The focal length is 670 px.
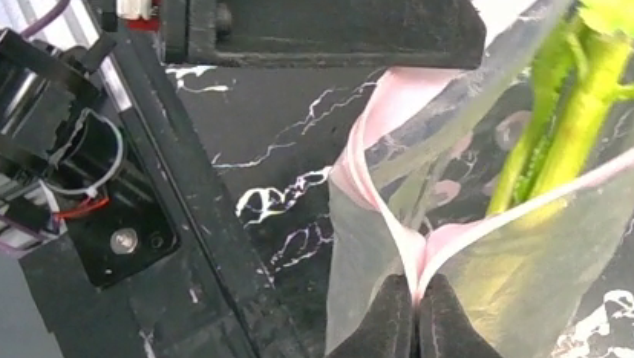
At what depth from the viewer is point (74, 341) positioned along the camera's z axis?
50.4 centimetres

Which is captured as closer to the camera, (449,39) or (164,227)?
(449,39)

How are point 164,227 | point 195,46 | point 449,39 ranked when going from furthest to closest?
point 164,227, point 449,39, point 195,46

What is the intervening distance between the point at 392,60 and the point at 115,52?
461mm

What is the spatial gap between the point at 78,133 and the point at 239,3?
350 mm

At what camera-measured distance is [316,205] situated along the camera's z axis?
0.500 m

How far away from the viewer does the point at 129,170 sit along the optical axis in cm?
53.7

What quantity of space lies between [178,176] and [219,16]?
0.395 m

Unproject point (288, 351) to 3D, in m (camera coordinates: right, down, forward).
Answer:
(-0.018, 0.121, 0.473)

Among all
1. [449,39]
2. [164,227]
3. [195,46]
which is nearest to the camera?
[195,46]

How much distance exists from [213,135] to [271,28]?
0.385 metres

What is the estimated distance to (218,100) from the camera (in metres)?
0.547

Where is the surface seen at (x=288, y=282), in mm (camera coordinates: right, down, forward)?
(-18, 75, 485)

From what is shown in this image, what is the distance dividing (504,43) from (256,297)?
341mm

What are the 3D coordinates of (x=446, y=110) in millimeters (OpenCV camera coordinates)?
(37, -19, 185)

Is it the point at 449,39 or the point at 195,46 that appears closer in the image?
the point at 195,46

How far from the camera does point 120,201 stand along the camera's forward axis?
0.528m

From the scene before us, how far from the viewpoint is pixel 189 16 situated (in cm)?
14.1

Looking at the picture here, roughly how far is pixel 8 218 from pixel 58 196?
36mm

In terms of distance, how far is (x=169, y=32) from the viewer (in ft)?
0.462

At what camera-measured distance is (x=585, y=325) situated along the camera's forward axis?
1.410ft

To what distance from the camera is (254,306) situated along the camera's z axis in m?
0.489
